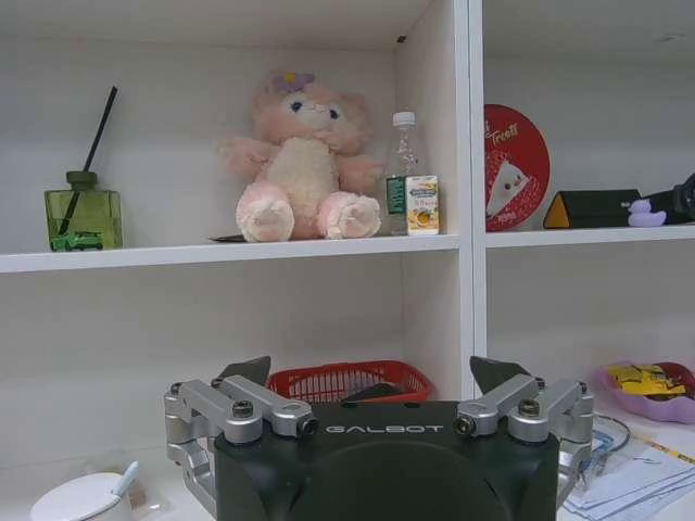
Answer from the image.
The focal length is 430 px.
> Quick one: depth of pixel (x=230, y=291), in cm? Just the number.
72.8
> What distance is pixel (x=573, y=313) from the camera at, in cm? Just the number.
86.6
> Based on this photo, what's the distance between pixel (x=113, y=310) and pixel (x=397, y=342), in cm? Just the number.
49.2
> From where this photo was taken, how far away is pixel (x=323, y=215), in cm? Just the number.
58.1
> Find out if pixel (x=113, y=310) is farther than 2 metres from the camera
no
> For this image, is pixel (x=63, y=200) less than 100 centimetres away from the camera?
yes
